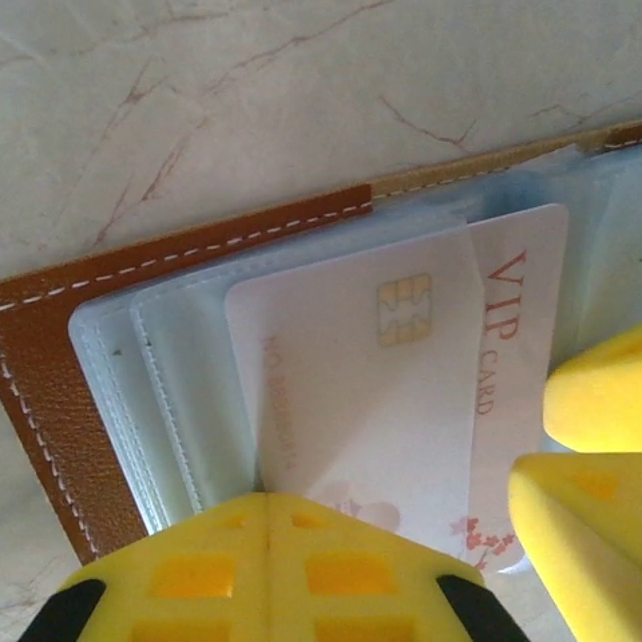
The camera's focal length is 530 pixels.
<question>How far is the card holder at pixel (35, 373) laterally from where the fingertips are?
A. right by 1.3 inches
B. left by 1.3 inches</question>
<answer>B</answer>
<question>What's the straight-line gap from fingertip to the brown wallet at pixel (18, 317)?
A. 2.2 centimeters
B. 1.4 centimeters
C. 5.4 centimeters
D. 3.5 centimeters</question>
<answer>C</answer>
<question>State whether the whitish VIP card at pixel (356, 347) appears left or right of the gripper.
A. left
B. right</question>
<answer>B</answer>
